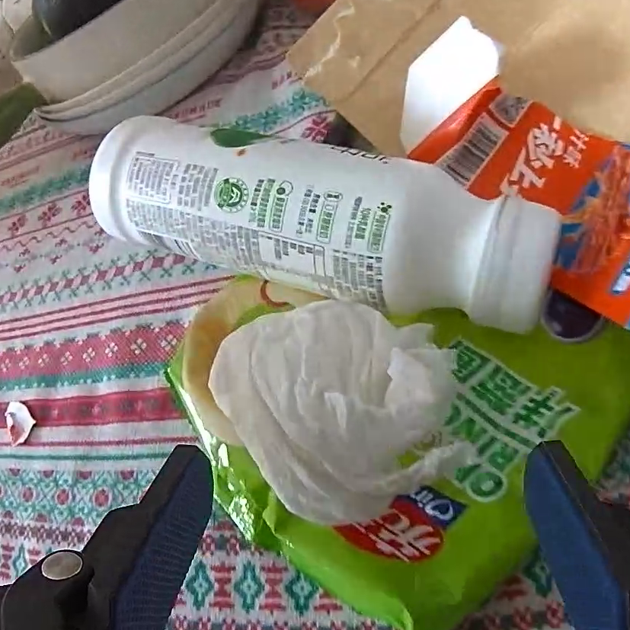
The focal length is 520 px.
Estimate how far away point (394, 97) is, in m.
0.204
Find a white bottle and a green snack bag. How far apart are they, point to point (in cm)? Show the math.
White bottle: pixel (391, 236), depth ~ 15.3 cm
Green snack bag: pixel (574, 381), depth ~ 14.6 cm
Offset across the image ~ 7.0 cm
Depth offset = 15.3 - 14.6 = 0.7 cm
Straight-line distance = sqrt(offset across the image**2 + depth offset**2) = sqrt(7.0**2 + 0.7**2) = 7.0 cm
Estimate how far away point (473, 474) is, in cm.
13.7
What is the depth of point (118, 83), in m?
0.261
